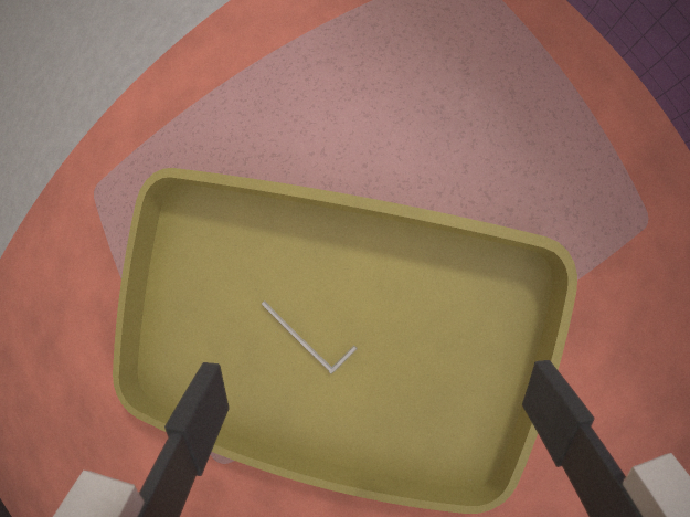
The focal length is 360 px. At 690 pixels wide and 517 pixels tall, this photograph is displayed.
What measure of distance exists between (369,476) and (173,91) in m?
0.353

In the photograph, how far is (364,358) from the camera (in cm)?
24.1

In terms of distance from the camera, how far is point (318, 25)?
0.848 feet

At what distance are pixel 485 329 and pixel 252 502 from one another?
23.5 cm

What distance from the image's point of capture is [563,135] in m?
0.229

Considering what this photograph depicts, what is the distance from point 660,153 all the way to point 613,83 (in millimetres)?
72

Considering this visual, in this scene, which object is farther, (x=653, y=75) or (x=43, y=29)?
(x=43, y=29)

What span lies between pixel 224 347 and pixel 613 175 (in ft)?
1.069

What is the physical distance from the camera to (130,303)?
249 mm

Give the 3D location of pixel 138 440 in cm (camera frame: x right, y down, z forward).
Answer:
(-19.0, 16.7, 26.9)

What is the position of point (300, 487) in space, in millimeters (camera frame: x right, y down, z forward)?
(-35, 181, 247)

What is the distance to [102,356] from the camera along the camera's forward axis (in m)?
0.276

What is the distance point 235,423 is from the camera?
252 mm

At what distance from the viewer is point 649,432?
0.683 ft

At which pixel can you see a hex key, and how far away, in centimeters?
(307, 346), 24.3 centimeters

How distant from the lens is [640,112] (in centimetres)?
21.9

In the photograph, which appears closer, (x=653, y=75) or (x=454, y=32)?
(x=454, y=32)

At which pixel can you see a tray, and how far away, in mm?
[340,292], 245 mm

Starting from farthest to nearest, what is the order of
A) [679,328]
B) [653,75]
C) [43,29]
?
1. [43,29]
2. [653,75]
3. [679,328]
